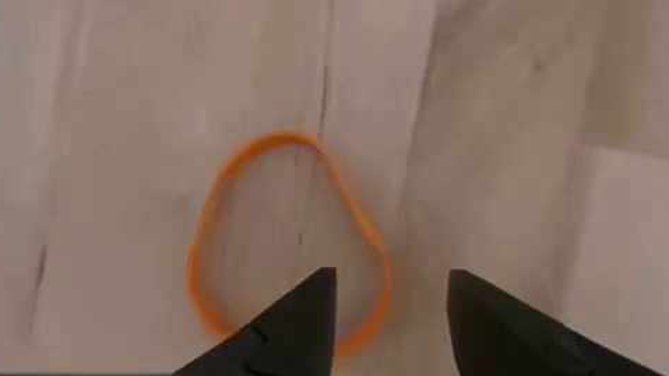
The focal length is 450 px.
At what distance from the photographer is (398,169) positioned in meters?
0.125

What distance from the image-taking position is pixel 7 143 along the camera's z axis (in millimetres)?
130

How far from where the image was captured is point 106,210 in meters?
0.128

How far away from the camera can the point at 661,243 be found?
12.2cm

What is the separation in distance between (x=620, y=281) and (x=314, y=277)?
0.089m

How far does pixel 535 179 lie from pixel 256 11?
0.091 m

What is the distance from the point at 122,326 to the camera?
127mm

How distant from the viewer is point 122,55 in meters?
0.129

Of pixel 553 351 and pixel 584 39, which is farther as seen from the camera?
pixel 584 39

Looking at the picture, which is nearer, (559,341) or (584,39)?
(559,341)

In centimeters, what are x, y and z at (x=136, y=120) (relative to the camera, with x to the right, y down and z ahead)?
(-5.5, -1.8, 12.9)

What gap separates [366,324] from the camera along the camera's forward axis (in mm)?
123

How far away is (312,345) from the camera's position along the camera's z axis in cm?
7.2

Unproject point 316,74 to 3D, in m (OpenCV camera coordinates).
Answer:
(-0.005, -0.031, 0.127)

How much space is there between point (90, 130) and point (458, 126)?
102 mm

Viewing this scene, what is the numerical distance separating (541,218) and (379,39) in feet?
0.221

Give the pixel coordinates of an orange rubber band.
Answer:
(194, 277)
